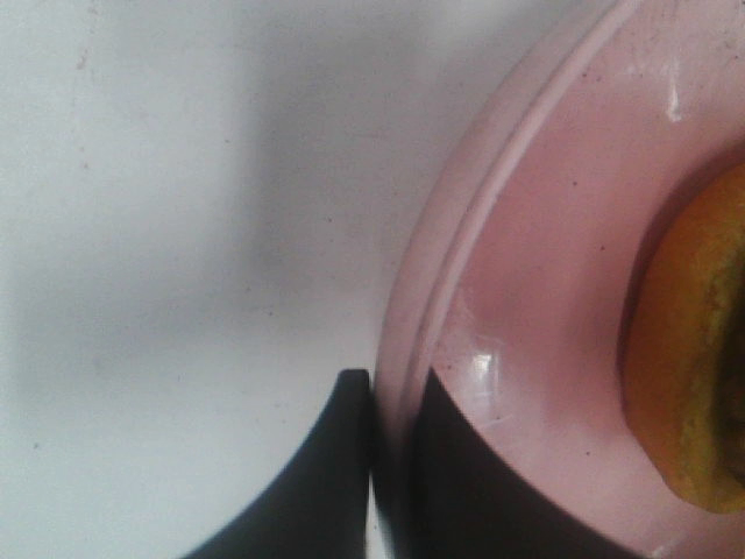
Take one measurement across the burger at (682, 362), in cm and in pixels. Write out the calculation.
Actual size ≈ 6.9 cm
Opposite edges: (682, 209), (682, 499)
Size in the image = 499 − 209 = 290 px
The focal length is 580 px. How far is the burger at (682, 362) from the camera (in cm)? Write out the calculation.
Depth = focal length × actual size / size in the image = 580 × 6.9 / 290 = 13.8 cm
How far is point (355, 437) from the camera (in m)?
0.09
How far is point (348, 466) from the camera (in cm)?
8.0
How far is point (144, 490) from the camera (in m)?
0.16
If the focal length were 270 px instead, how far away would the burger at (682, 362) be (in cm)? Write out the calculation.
Depth = focal length × actual size / size in the image = 270 × 6.9 / 290 = 6.4 cm
